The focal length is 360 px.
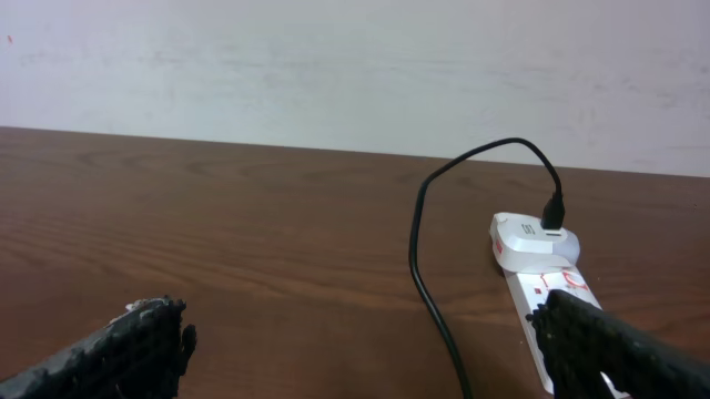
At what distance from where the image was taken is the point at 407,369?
275mm

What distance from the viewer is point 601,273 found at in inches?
14.69

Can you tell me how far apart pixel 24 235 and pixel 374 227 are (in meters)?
0.41

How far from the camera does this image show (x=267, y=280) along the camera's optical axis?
1.172 ft

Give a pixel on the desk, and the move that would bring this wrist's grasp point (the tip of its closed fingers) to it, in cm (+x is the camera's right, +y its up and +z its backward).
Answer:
(255, 244), offset (-10.8, -1.8, -31.2)

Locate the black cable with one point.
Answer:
(414, 239)

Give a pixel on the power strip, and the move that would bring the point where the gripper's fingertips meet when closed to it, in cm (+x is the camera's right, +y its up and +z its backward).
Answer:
(541, 276), offset (17.5, -3.8, -23.5)

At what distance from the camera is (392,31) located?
1.755 feet

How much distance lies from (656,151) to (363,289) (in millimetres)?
551

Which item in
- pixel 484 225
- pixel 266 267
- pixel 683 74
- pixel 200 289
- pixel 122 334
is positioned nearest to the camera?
pixel 122 334

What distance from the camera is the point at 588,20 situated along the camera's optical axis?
1.611 ft

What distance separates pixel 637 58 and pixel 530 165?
0.661 ft

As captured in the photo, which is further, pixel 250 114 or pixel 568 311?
pixel 250 114

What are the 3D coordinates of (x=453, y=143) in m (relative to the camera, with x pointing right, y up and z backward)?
(0.172, 0.092, -0.612)

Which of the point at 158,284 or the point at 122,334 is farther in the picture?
the point at 158,284

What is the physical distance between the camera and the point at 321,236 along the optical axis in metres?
0.42

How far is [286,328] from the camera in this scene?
0.31 metres

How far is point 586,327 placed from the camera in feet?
0.24

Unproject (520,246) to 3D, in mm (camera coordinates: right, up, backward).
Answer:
(153, -44, -325)

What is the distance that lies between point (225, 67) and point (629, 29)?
0.60m
